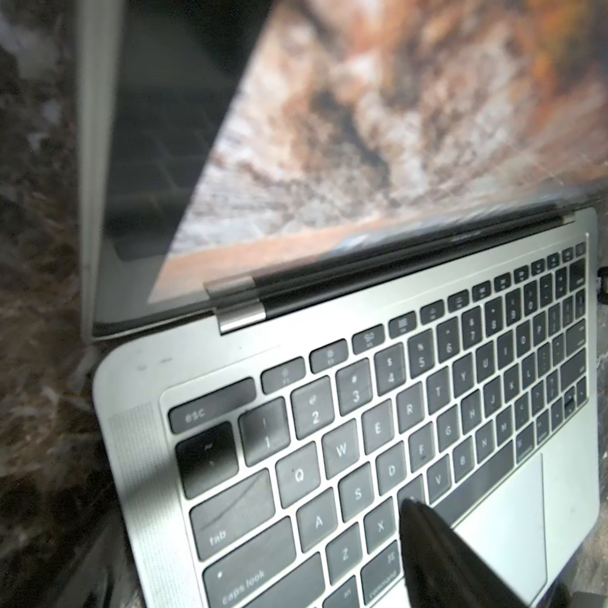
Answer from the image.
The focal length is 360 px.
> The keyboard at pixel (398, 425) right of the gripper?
Yep.
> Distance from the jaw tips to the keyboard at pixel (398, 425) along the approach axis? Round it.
5 centimetres.
